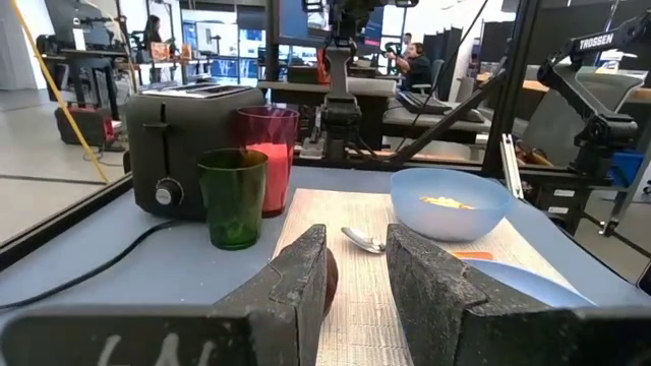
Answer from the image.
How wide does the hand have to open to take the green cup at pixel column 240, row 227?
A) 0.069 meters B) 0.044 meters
A) 0.069 meters

